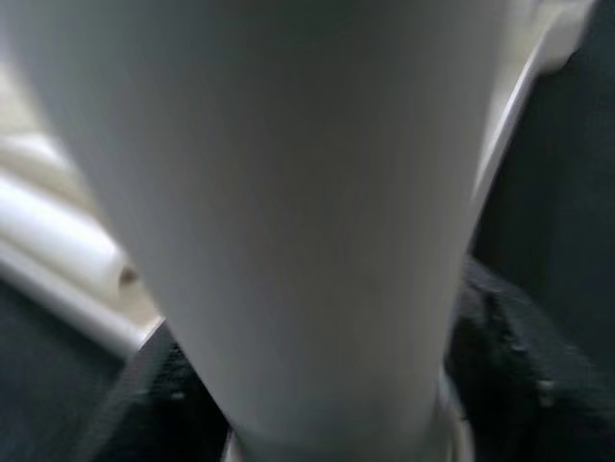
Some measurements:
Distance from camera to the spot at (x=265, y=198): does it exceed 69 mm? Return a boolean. False
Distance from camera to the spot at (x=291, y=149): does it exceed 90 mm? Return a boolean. False
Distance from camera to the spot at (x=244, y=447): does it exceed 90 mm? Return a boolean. False
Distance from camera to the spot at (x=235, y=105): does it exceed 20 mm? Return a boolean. True
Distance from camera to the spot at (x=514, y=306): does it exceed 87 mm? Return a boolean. False
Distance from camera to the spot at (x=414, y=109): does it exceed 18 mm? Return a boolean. True
